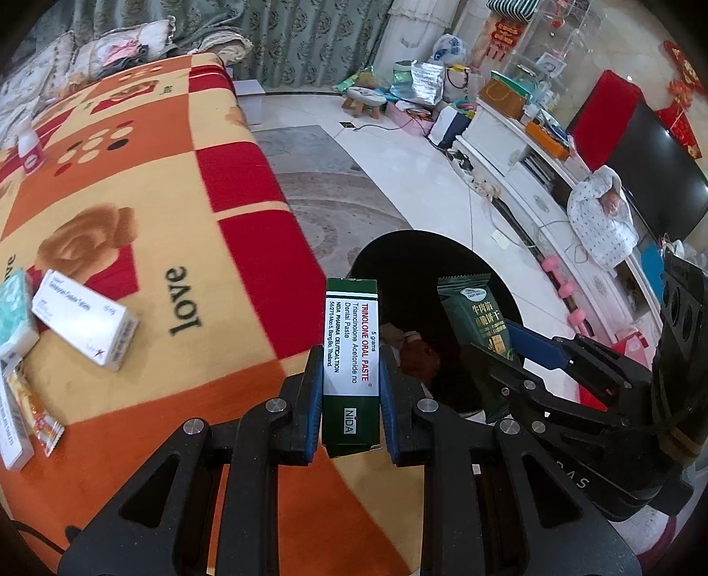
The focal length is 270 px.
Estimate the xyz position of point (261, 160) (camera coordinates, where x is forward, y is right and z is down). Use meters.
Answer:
(0.271, -0.100, -0.145)

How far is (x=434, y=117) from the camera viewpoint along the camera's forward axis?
5.073 feet

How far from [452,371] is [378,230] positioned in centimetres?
68.0

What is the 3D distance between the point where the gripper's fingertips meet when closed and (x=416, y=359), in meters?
0.272

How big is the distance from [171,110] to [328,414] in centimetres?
48.4

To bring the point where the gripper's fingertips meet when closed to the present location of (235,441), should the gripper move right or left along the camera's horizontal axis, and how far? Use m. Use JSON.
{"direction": "left", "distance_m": 0.031}

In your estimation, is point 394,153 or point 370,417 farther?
point 394,153

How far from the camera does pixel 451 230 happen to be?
1.087 metres

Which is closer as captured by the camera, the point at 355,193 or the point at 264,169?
the point at 264,169

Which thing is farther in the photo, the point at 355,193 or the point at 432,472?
the point at 355,193

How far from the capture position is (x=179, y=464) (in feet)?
0.162

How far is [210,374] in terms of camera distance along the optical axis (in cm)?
14.7

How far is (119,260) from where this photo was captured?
164 millimetres

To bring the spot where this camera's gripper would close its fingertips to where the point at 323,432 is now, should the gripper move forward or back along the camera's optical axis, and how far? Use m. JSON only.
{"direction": "back", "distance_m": 0.037}

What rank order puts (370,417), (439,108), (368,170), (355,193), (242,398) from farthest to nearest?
(439,108)
(368,170)
(355,193)
(242,398)
(370,417)

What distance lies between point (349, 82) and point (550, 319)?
1.983 meters

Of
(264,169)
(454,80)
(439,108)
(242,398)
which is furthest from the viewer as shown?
(439,108)

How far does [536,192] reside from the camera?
1.131 meters

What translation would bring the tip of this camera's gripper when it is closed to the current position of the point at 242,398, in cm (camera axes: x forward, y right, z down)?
(1.5, -6.4, 3.0)

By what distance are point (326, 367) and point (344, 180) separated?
1075 millimetres

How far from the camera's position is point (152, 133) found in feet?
0.841

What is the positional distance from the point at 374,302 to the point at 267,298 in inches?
3.84

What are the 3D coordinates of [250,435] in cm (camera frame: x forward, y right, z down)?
(6.4, -2.7, 4.0)

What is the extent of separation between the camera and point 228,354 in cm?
15.7

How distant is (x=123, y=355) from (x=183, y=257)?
0.089 m

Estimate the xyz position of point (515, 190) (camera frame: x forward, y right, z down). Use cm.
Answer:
(123.7, 91.0, -54.8)

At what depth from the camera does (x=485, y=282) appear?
0.537 feet
